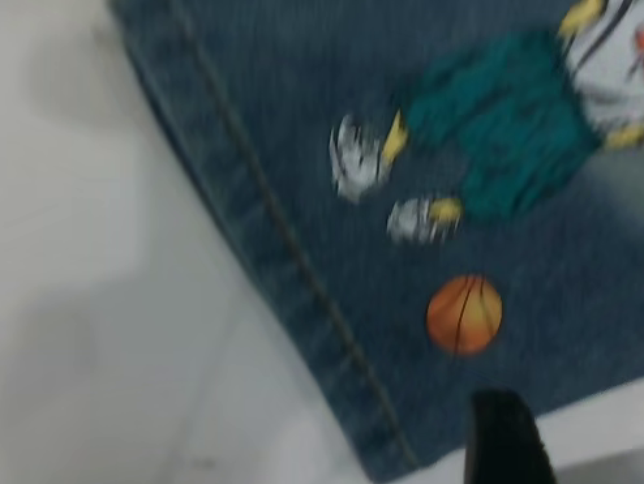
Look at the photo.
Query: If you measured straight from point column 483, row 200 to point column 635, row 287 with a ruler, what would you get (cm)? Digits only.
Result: 7.1
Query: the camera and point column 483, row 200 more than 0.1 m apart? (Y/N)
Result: Y
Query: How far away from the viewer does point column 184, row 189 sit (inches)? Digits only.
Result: 10.1
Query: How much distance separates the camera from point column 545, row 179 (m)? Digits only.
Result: 0.277
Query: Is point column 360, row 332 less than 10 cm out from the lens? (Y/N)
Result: N
